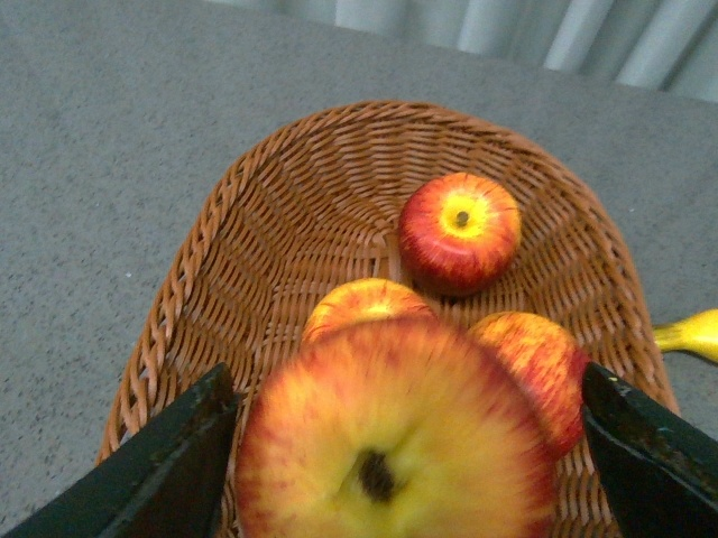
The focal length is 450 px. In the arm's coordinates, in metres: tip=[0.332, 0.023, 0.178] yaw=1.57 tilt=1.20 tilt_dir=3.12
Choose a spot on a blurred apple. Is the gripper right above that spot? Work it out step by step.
Blurred apple: at (393, 460)
Going straight down, the gripper lands at: (398, 369)
Error right in the picture ≈ -0.003 m
Error up in the picture ≈ -0.022 m
Picture right, in the arm's axes = (cos(yaw), sin(yaw)) = (cos(1.57), sin(1.57)) = (0.001, 1.000)
Picture up, in the arm's axes = (-sin(yaw), cos(yaw)) = (-1.000, 0.001)
Move = error right × picture right + error up × picture up = -0.003 × (0.001, 1.000) + (-0.022) × (-1.000, 0.001) = (0.022, -0.003) m
Goal = tip + move = (0.332, 0.023) + (0.022, -0.003) = (0.354, 0.020) m
Length of the move = √(0.022² + (-0.003)²) = 0.022 m
Lined up (within 0.02 m)? 0.022 ≥ 0.02, so no
